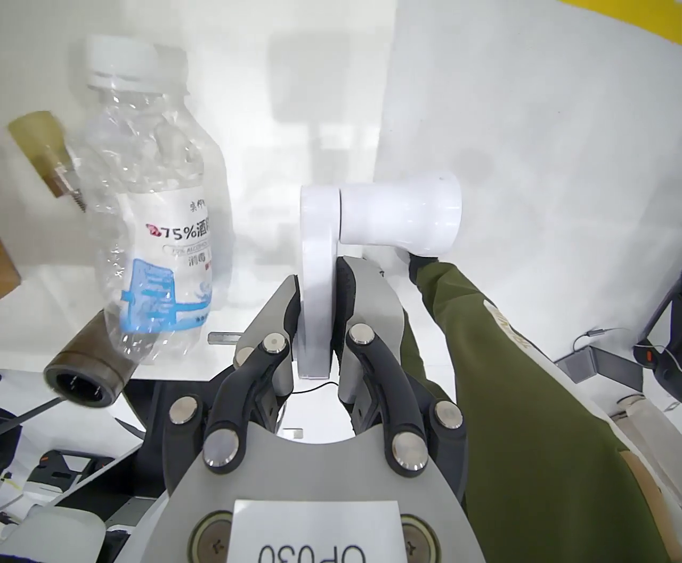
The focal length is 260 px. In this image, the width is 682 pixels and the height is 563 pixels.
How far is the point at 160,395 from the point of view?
74.8 cm

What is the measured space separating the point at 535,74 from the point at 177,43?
0.89m

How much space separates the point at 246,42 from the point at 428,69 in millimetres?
686

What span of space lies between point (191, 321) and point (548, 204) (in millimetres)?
1063

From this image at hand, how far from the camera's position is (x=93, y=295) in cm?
21.1

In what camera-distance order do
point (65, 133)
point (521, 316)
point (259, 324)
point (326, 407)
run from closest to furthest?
point (259, 324)
point (65, 133)
point (521, 316)
point (326, 407)

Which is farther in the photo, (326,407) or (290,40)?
(326,407)

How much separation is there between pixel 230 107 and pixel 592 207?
3.854ft

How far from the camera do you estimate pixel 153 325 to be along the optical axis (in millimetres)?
156

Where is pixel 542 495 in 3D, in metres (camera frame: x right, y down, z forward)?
(0.249, 0.242, 0.254)

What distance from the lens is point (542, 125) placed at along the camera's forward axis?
2.150 ft

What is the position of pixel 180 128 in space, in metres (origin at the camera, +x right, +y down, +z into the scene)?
(-0.082, -0.087, 0.144)

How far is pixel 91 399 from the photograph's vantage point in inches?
7.30

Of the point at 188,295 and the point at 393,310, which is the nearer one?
the point at 393,310

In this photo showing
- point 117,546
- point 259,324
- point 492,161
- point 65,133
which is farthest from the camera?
point 492,161

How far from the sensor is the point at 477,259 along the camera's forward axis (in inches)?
34.39

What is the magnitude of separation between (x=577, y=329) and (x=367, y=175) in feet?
4.84

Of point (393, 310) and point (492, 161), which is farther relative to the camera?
point (492, 161)

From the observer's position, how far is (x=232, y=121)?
14.7cm

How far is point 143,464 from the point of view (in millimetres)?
664

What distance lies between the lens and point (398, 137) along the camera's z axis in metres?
0.68

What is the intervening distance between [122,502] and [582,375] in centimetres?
190.4

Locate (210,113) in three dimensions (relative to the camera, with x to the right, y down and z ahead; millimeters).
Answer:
(-65, -95, 144)
